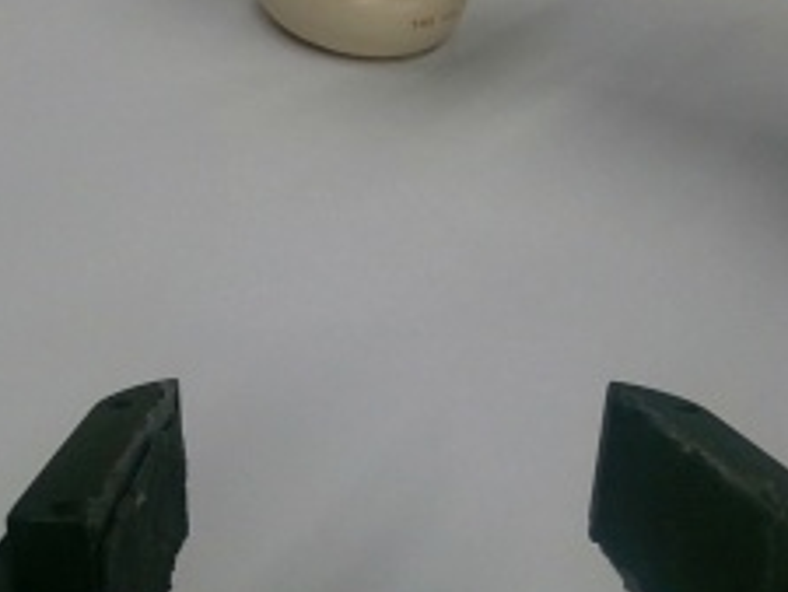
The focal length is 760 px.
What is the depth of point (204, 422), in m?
0.22
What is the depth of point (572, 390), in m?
0.25
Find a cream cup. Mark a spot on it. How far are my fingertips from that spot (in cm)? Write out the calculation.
Where the fingertips would meet: at (390, 439), depth ~ 11.4 cm
Cream cup: at (365, 5), depth ~ 33.1 cm
Forward = object depth - fingertip depth = 33.1 - 11.4 = 21.7 cm
Right of the fingertips ~ 0.8 cm
Down from the fingertips ~ -17.5 cm
Total distance = sqrt(forward**2 + right**2 + down**2) = sqrt(21.7**2 + 0.8**2 + (-17.5)**2) = 27.9 cm
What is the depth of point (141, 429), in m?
0.09
